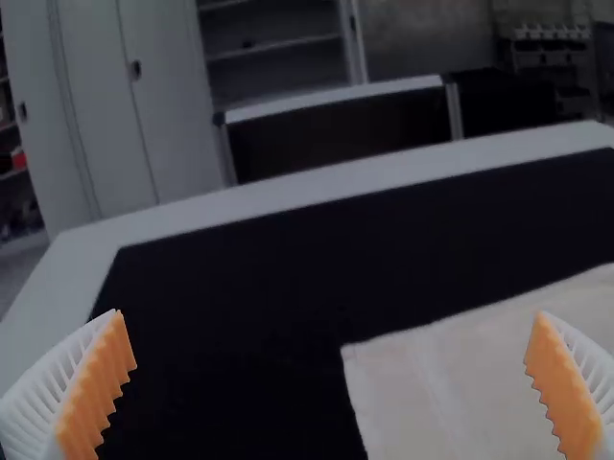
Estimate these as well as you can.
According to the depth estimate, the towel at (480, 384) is seventeen inches from the camera.
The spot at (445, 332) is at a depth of twenty inches.
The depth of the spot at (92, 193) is one hundred thirty-three inches.
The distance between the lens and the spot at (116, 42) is one hundred eighteen inches.
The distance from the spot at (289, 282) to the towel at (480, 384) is twelve inches.
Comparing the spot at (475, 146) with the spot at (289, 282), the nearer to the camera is the spot at (289, 282).
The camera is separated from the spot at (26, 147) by one hundred nine inches.
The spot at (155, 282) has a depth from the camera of twenty-eight inches.
